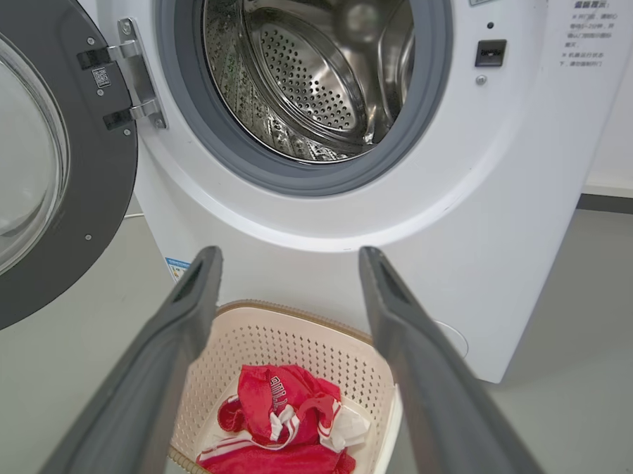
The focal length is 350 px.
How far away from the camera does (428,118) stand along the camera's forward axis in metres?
0.370

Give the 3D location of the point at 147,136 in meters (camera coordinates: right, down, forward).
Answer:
(-0.255, -0.152, 0.501)

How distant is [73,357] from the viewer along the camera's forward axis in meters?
0.672

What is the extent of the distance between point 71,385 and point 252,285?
40.6cm

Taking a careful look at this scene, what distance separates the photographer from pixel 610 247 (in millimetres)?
814

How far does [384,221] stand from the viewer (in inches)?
18.07

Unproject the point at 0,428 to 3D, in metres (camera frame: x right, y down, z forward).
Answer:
(-0.568, 0.347, 0.554)

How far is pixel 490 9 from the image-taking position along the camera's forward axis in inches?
11.75

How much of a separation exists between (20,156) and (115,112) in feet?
0.410

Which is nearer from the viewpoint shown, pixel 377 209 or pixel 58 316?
pixel 377 209

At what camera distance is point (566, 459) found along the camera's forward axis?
489mm

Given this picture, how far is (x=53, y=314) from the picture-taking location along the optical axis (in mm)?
774

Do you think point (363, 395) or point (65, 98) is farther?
point (363, 395)

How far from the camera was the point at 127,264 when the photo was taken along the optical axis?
2.972 ft

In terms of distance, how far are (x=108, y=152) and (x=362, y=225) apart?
35.1 centimetres

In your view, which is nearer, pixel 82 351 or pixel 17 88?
pixel 17 88

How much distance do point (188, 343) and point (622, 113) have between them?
3.395 feet

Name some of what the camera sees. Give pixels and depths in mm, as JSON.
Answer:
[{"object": "perforated steel drum", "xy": [300, 79], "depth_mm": 766}, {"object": "washing machine door", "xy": [98, 184], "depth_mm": 437}]
